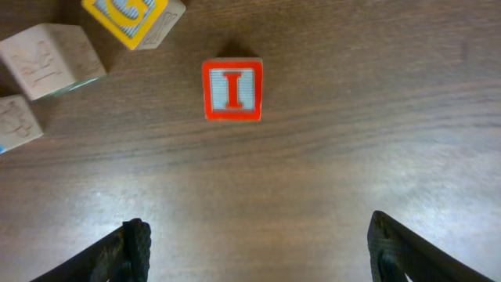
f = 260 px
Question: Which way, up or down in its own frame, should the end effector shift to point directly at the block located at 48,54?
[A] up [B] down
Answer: [A]

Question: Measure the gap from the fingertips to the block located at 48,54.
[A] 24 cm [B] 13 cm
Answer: [B]

